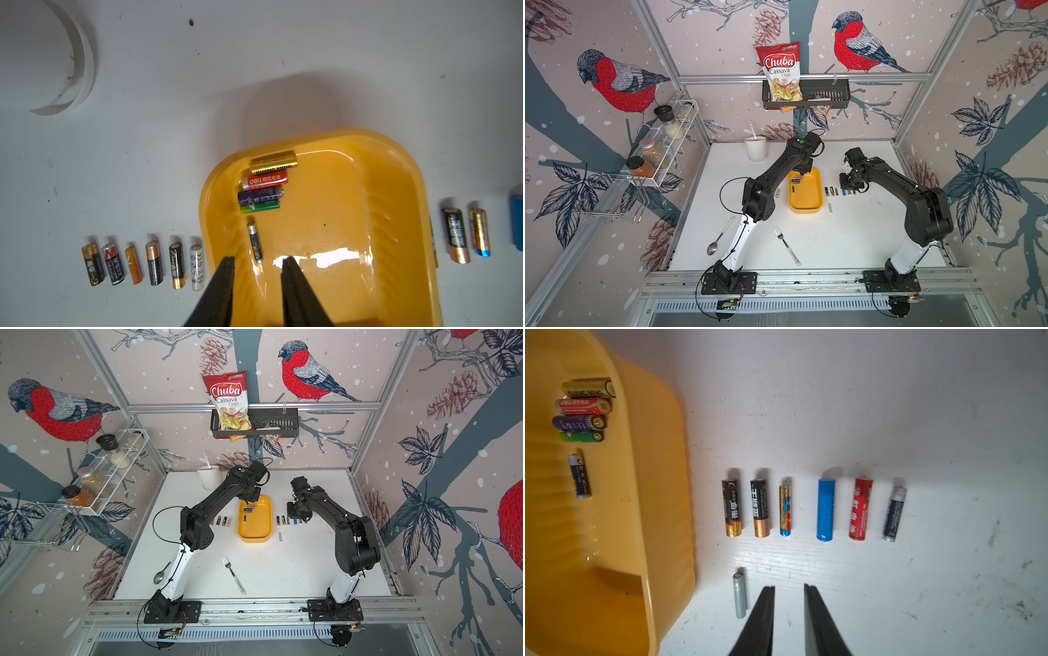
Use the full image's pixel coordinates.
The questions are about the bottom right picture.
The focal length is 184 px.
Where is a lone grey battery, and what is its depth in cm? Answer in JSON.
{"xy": [739, 595], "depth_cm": 18.0}
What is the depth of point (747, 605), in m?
0.191
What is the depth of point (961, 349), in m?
0.126
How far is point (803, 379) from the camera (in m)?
0.146
